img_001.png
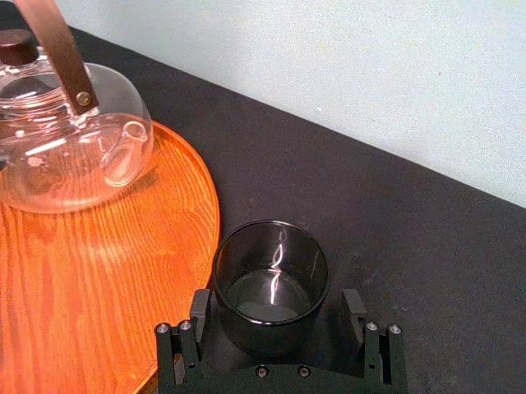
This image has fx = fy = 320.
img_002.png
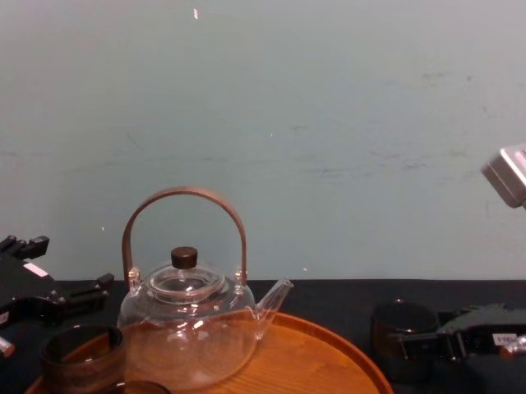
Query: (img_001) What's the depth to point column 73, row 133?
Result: Approx. 22.8 cm
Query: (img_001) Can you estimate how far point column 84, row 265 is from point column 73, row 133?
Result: Approx. 9.7 cm
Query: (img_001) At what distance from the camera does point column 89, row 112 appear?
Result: Approx. 22.6 cm
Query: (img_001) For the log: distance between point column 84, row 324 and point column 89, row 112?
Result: Approx. 14.5 cm
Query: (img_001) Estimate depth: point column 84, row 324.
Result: Approx. 21.2 cm
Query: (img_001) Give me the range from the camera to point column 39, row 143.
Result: Approx. 22.5 cm
